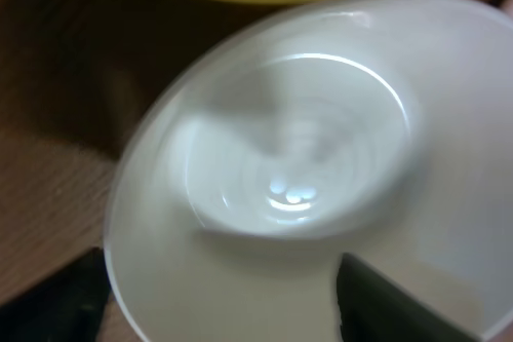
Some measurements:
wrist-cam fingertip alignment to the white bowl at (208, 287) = 0.4cm to the left, then 2.3cm down
